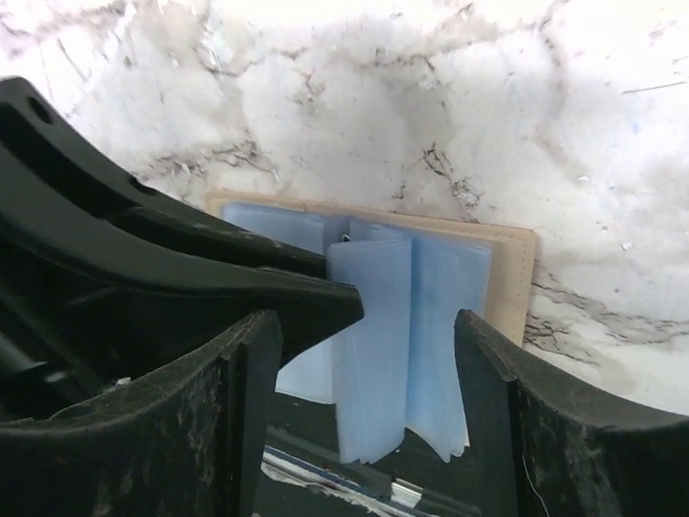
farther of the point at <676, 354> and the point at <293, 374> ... The point at <293, 374>.
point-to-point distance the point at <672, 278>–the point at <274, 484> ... 246 mm.
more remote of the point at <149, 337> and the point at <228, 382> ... The point at <149, 337>.
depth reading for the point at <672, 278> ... 157 mm.
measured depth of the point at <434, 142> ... 182 mm.
